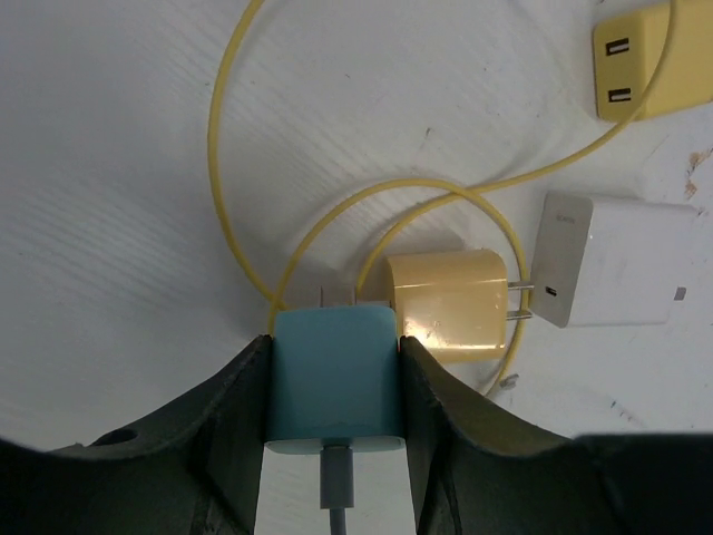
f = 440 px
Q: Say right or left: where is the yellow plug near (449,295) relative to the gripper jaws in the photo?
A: right
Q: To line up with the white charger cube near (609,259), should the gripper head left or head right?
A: right
